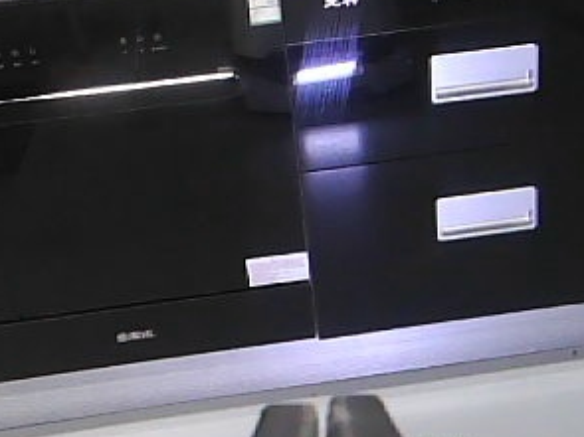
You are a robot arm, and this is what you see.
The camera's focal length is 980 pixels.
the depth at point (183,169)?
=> I'd say 1.49 m.
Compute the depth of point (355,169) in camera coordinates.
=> About 1.52 m from the camera.
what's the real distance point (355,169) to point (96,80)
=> They're about 0.41 m apart.
